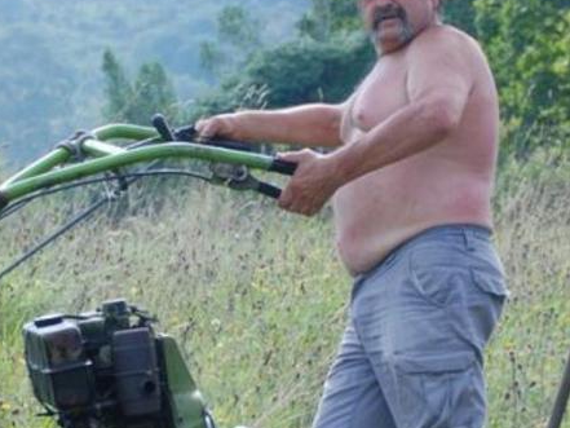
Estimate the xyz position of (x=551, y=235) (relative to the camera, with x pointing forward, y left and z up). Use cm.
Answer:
(988, -136, -11)

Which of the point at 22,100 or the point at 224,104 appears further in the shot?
the point at 22,100

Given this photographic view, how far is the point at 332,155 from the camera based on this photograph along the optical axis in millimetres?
5159

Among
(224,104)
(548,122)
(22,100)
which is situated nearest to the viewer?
(224,104)

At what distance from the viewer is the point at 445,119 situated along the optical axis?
5114 millimetres

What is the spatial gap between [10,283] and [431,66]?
3880 mm

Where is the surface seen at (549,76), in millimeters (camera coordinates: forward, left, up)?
(23105, -3161, 1634)

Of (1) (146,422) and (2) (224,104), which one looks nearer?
(1) (146,422)

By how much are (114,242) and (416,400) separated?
4234 mm

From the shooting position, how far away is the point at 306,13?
3061 cm

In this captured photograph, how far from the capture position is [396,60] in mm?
5382

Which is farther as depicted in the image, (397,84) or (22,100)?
(22,100)

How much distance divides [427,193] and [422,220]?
0.08 metres

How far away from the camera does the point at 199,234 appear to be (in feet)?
31.9

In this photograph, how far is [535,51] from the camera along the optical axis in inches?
908

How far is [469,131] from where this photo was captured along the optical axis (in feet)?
17.3

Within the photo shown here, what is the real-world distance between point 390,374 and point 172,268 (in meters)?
3.76

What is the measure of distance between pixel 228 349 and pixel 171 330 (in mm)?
254

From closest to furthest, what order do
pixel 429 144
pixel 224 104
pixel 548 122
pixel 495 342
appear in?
pixel 429 144 < pixel 495 342 < pixel 224 104 < pixel 548 122

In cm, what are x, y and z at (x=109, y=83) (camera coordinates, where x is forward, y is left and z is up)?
(2174, 196, 146)

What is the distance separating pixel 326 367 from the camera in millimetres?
7804

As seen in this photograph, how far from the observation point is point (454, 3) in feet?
87.9

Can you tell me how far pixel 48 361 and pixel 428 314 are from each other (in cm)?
108
